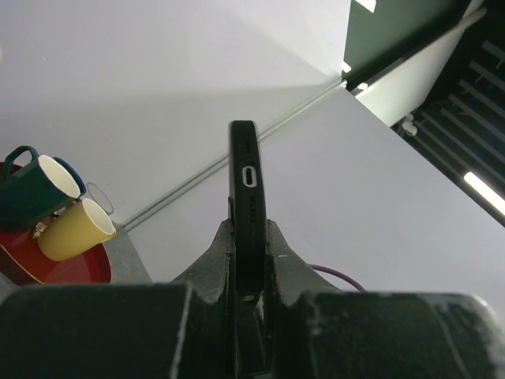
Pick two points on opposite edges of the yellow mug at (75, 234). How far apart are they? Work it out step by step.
True size ~ 7.5 cm
Edges: (62, 214), (86, 250)
Size in the image = sqrt((86 - 62)**2 + (250 - 214)**2) = 43 px
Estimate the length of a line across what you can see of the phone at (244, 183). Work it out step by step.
True size ~ 7.2 cm
Edges: (241, 121), (252, 294)
Size in the image = sqrt((252 - 241)**2 + (294 - 121)**2) = 173 px
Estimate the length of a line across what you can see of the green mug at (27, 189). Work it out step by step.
True size ~ 11.6 cm
Edges: (7, 156), (45, 217)
Size in the image = sqrt((45 - 7)**2 + (217 - 156)**2) = 72 px
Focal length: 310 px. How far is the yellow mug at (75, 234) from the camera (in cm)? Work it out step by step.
Distance from the camera = focal length * true size / size in the image = 310 * 7.5 / 43 = 54.1 cm
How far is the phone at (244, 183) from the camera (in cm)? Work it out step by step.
Distance from the camera = focal length * true size / size in the image = 310 * 7.2 / 173 = 12.9 cm
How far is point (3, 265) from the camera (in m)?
0.421
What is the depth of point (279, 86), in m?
0.992
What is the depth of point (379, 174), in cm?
97.0
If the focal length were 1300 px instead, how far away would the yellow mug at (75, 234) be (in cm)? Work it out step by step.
Distance from the camera = focal length * true size / size in the image = 1300 * 7.5 / 43 = 226.7 cm
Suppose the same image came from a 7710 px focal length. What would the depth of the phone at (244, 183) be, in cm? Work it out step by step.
Distance from the camera = focal length * true size / size in the image = 7710 * 7.2 / 173 = 320.9 cm
